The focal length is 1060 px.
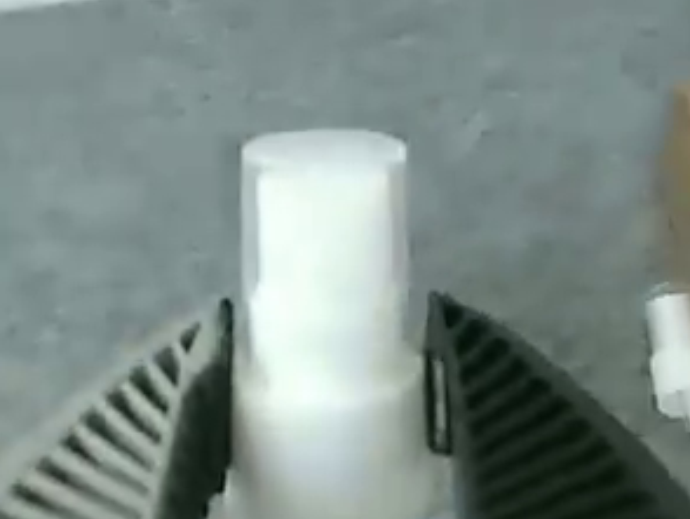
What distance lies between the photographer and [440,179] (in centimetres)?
41.6

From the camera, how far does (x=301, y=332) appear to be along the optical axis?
0.12 m

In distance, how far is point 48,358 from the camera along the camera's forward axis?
378 mm

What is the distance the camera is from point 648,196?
0.41 m

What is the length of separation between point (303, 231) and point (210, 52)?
0.36m

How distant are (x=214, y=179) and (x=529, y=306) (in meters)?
0.13

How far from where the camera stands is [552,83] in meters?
0.44

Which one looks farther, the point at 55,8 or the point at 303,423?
the point at 55,8

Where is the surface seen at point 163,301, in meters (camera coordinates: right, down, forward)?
(-0.066, 0.015, 0.389)

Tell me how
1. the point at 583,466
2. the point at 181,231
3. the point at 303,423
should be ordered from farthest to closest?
1. the point at 181,231
2. the point at 303,423
3. the point at 583,466

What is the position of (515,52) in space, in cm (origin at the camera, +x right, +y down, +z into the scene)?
(7.4, -9.0, 45.3)

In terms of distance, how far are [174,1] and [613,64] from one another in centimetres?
19.9

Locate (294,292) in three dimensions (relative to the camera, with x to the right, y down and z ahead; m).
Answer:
(-0.006, 0.004, 0.117)

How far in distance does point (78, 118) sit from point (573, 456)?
1.227ft

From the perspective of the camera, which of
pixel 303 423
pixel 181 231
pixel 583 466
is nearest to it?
pixel 583 466

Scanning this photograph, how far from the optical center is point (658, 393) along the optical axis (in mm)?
352

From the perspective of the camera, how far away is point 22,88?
450 millimetres

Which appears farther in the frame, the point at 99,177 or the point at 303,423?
the point at 99,177

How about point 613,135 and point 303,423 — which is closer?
point 303,423

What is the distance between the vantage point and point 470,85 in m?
0.44

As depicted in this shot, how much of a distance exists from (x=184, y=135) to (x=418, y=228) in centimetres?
10.7

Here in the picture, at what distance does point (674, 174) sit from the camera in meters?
0.38

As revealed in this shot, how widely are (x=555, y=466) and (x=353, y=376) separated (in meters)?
0.03
